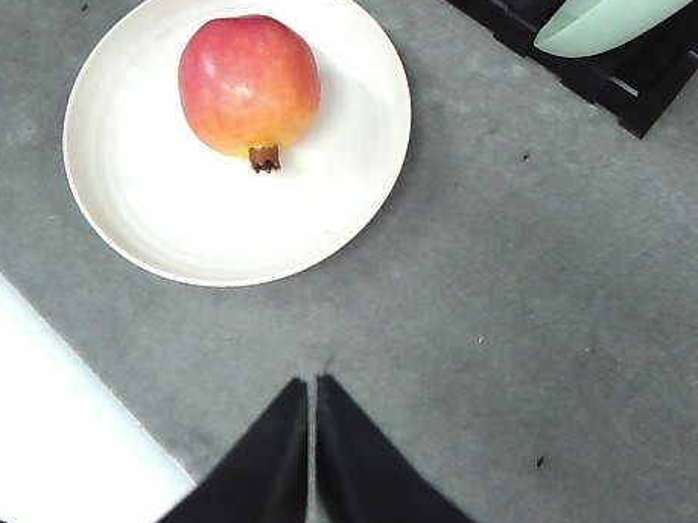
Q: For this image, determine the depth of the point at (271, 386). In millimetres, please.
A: 368 millimetres
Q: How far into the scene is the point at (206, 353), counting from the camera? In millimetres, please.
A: 375 millimetres
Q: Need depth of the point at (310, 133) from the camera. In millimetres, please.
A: 405 millimetres
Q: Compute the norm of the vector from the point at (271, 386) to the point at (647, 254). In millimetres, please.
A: 214 millimetres
